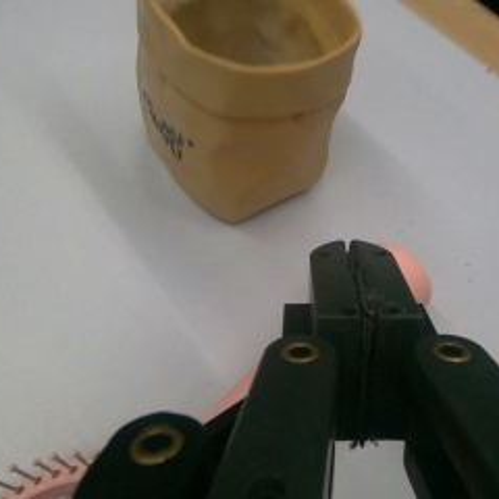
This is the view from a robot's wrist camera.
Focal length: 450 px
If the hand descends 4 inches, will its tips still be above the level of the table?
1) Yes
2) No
2)
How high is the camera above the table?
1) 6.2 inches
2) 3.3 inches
1)
